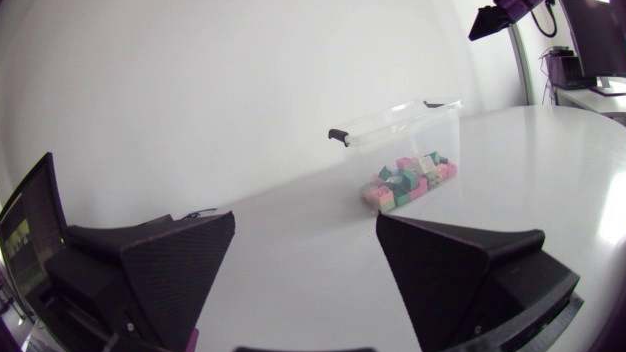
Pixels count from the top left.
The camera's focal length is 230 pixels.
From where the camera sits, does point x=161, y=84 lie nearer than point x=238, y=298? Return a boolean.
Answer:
false
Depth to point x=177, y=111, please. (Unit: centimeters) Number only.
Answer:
69
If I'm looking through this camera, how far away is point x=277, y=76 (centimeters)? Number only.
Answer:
72
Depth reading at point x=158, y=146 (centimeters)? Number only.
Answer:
72
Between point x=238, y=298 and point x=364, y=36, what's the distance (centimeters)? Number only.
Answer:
88
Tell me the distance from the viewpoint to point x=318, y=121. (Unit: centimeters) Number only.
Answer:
78
